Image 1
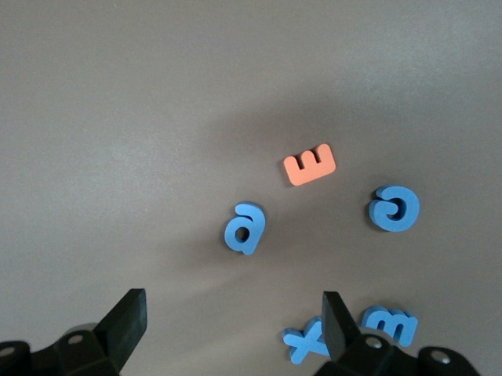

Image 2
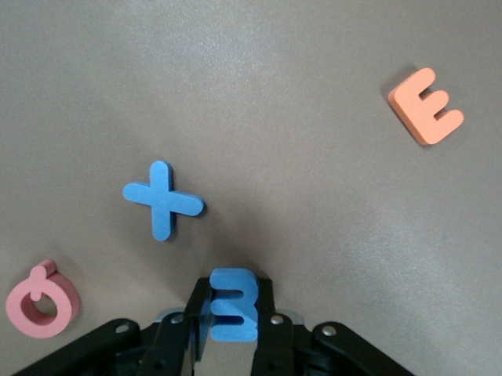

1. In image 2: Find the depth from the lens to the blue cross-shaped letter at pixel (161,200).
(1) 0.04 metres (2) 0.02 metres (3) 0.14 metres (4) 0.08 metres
(3) 0.14 metres
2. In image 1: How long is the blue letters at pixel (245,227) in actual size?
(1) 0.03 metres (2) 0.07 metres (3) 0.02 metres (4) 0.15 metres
(1) 0.03 metres
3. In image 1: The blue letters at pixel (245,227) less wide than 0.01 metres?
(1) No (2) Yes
(1) No
